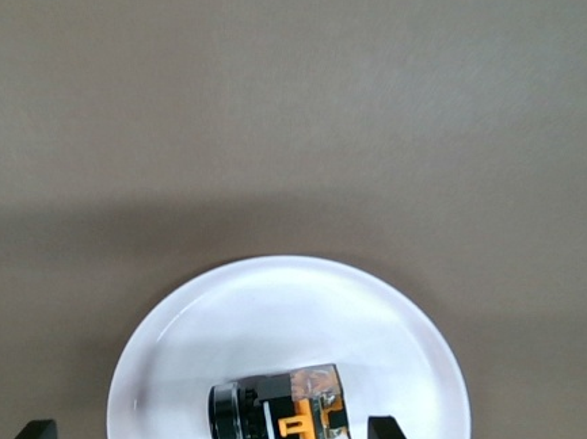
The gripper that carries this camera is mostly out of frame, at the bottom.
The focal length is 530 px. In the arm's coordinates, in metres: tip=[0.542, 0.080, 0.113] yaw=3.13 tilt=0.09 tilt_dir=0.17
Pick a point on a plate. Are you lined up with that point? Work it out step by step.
Plate: at (217, 329)
Where the gripper would land: (242, 323)
Offset right in the image: about -0.013 m
Offset up in the image: about -0.003 m
Image right, in the arm's axes = (cos(yaw), sin(yaw)) = (cos(3.13), sin(3.13)) = (-1.000, 0.012)
Image up, in the arm's axes = (-sin(yaw), cos(yaw)) = (-0.012, -1.000)
Move = offset right * image right + offset up * image up = -0.013 * (-1.000, 0.012) + (-0.003) * (-0.012, -1.000) = (0.013, 0.003) m
Target = tip + move = (0.542, 0.080) + (0.013, 0.003) = (0.555, 0.083) m
Distance to move = sqrt(0.013^2 + 0.003^2) = 0.013 m
Lined up (within 0.02 m)? 0.013 < 0.02, so yes
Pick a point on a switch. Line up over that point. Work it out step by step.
Switch: at (278, 417)
Where the gripper would land: (242, 323)
Offset right in the image: about 0.019 m
Offset up in the image: about -0.037 m
Image right, in the arm's axes = (cos(yaw), sin(yaw)) = (cos(3.13), sin(3.13)) = (-1.000, 0.012)
Image up, in the arm's axes = (-sin(yaw), cos(yaw)) = (-0.012, -1.000)
Move = offset right * image right + offset up * image up = 0.019 * (-1.000, 0.012) + (-0.037) * (-0.012, -1.000) = (-0.019, 0.037) m
Target = tip + move = (0.542, 0.080) + (-0.019, 0.037) = (0.523, 0.117) m
Distance to move = sqrt((-0.019)^2 + 0.037^2) = 0.042 m
Lined up to begin with (within 0.02 m)? 0.042 >= 0.02, so no
